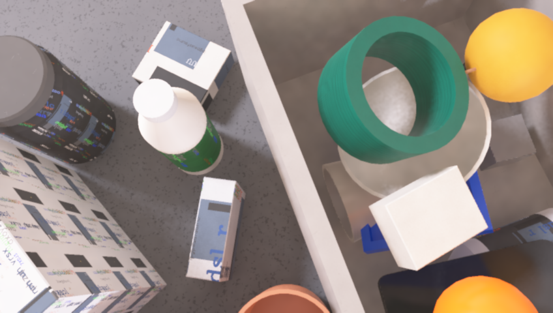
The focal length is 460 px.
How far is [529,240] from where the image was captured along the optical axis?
0.390 metres

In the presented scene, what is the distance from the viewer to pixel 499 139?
43.2 centimetres

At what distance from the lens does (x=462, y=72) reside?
339mm

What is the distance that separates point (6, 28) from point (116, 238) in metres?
0.294

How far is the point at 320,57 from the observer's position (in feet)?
1.545

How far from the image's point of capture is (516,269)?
364 millimetres

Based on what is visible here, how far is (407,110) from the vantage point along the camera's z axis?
408 mm

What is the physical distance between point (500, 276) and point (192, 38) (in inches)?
14.33

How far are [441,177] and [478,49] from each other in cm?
9.8

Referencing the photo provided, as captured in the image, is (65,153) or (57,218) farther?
(65,153)

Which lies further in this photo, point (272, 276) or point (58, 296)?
point (272, 276)

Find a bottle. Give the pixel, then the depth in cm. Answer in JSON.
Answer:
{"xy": [177, 126], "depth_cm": 36.2}

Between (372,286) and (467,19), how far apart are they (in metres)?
0.299

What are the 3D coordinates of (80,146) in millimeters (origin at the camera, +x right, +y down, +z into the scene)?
(-188, -10, 445)

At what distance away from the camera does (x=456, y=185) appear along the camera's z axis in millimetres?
320

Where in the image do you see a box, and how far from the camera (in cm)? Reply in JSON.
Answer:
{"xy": [186, 63], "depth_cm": 48.0}

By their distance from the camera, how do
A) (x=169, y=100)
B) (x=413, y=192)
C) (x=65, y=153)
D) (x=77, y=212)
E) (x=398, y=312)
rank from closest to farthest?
(x=413, y=192)
(x=169, y=100)
(x=398, y=312)
(x=77, y=212)
(x=65, y=153)

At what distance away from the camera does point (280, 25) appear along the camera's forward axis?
382 mm

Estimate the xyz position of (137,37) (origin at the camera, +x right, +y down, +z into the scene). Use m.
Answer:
(-0.157, -0.134, 0.522)

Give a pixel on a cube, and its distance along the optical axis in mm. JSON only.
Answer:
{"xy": [508, 143], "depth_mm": 430}
